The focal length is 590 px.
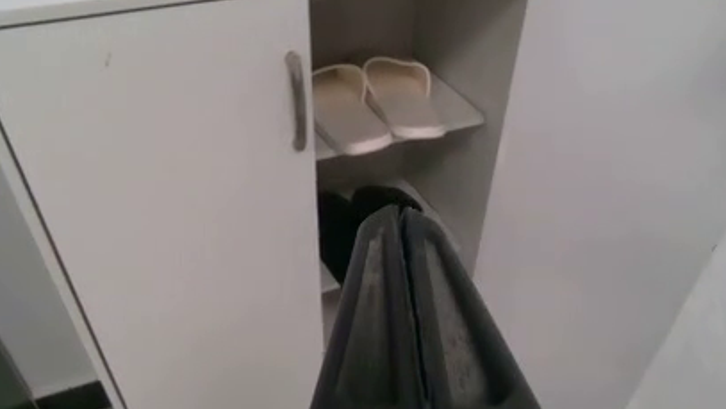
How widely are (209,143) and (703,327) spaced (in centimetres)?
115.9

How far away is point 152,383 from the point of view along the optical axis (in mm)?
669

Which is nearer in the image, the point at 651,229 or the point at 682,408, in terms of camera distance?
the point at 651,229

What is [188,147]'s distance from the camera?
53.1cm

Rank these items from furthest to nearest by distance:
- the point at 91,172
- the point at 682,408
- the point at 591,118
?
the point at 682,408
the point at 591,118
the point at 91,172

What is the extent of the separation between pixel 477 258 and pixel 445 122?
207 mm

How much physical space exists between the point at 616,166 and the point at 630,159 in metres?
0.017

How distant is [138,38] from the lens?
46.6cm

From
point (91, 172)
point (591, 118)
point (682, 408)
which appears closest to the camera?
point (91, 172)

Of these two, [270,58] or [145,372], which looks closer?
[270,58]

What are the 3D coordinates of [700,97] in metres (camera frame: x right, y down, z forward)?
(0.332, -0.104, 0.583)

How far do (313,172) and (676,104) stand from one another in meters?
0.374

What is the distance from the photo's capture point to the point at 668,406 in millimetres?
1084

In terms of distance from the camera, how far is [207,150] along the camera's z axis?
541 mm

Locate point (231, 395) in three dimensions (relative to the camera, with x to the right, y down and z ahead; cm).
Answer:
(-17.3, 25.0, 73.6)

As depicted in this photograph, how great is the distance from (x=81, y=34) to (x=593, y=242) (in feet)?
1.922

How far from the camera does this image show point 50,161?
486 millimetres

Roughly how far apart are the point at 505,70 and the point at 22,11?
48.6cm

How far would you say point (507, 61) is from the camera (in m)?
0.679

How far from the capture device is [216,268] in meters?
0.615

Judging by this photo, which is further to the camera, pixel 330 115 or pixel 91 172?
pixel 330 115

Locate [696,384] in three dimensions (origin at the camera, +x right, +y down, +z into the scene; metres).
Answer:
(0.660, 0.357, 1.124)

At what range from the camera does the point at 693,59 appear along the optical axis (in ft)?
1.882
